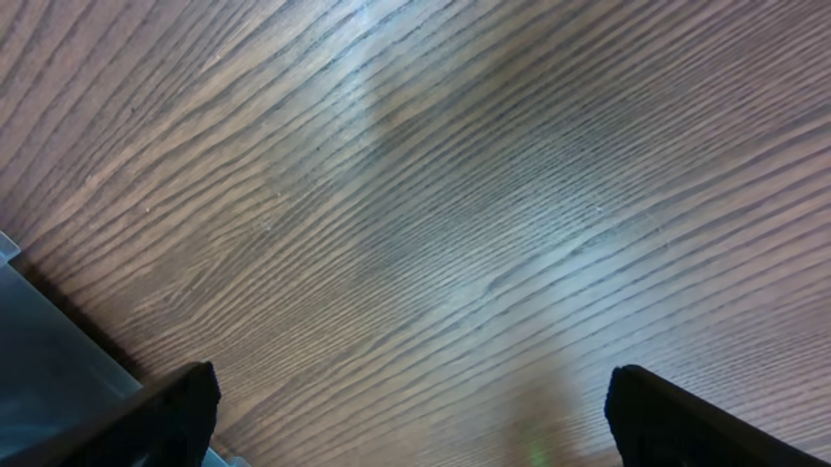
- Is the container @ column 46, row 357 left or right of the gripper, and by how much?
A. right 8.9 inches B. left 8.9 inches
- B.
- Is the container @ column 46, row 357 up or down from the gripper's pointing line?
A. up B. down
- B.
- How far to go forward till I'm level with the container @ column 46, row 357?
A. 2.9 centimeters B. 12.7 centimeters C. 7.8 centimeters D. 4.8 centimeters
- B.
